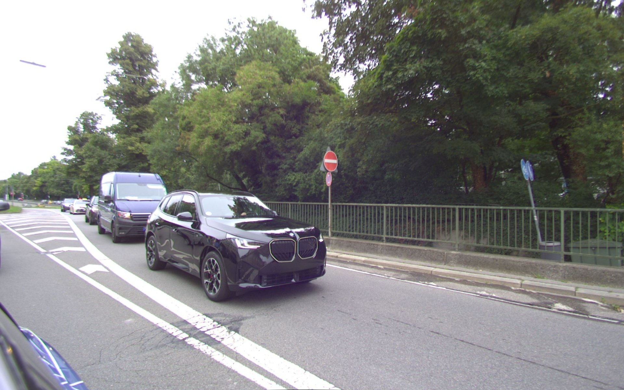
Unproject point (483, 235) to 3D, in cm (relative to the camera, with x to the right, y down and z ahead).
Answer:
(678, 154, 1246)

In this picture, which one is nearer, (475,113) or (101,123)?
(475,113)

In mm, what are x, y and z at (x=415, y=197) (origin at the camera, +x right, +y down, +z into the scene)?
(4784, 138, 14304)

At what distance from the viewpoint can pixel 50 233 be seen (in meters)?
14.6

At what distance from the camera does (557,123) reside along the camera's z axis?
1405 cm

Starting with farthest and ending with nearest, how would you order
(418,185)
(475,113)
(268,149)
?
(268,149) → (418,185) → (475,113)

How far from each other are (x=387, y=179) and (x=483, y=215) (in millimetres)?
4382

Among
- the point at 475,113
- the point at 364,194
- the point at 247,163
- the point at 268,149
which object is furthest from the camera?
the point at 247,163

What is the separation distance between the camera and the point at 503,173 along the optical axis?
1605 cm

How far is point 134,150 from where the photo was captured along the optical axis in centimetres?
3630

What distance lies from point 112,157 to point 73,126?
22701mm

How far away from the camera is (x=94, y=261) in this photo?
786 centimetres

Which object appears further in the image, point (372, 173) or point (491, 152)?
point (372, 173)

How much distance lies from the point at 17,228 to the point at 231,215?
1790 centimetres

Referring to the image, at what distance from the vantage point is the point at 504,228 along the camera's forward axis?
11.9 m

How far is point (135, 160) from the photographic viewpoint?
39.2 m

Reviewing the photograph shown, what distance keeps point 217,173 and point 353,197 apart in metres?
12.5

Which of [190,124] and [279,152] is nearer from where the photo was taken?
[279,152]

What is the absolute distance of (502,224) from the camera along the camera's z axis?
12097 millimetres

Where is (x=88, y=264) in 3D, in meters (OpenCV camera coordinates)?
(-5.04, 1.58, 7.49)

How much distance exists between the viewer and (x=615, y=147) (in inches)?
372

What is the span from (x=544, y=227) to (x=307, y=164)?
36.8ft

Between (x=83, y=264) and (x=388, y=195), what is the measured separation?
12.0m
